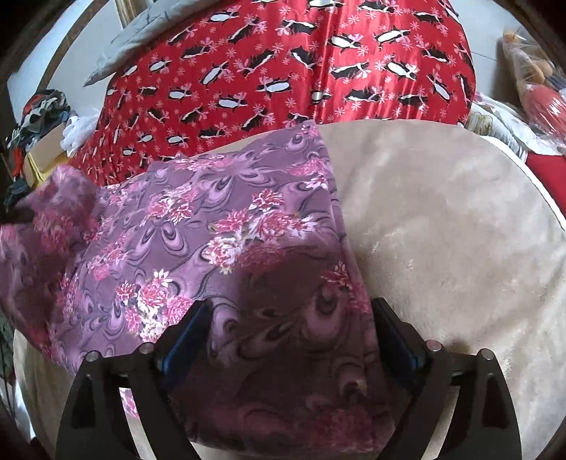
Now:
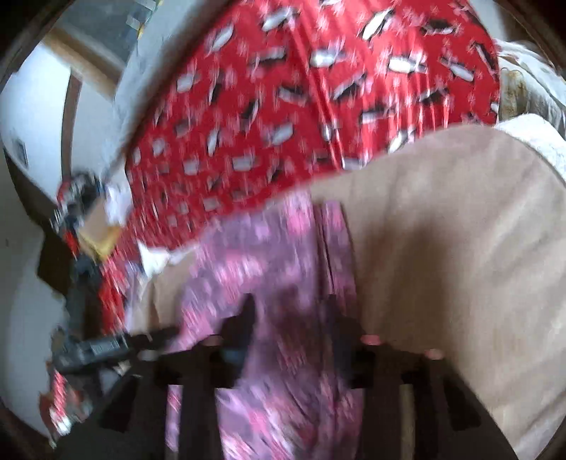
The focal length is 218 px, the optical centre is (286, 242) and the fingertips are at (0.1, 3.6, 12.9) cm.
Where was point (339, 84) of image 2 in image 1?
[343, 63]
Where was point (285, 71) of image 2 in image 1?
[307, 38]
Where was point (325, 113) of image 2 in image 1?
[323, 80]
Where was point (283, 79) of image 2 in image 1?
[301, 44]
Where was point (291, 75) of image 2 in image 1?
[310, 43]
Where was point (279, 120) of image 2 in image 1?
[282, 73]
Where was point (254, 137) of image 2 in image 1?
[253, 80]
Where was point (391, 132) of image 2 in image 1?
[370, 114]
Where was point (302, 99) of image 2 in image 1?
[309, 63]
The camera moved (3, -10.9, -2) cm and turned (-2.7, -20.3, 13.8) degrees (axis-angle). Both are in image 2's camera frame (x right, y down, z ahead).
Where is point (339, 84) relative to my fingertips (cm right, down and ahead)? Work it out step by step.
Match in image 1: (343, 63)
Lens distortion: too large to triangulate
Estimated depth ~ 21.3 cm
Right of the camera ~ 6.5 cm
Down from the camera ~ -19.7 cm
From the fingertips = (right, down, depth) - fingertips = (6.5, -19.7, 21.3) - (0.1, 3.6, 12.9) = (6.4, -23.3, 8.4) cm
Between the fingers? no
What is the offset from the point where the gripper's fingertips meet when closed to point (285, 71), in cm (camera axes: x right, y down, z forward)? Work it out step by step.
Match in image 1: (307, 38)
Lens distortion: too large to triangulate
Estimated depth ~ 21.0 cm
Right of the camera ~ -0.2 cm
Down from the camera ~ -21.4 cm
From the fingertips = (right, down, depth) - fingertips = (-0.2, -21.4, 21.0) - (0.1, 3.6, 12.9) = (-0.3, -25.0, 8.1) cm
Between the fingers? no
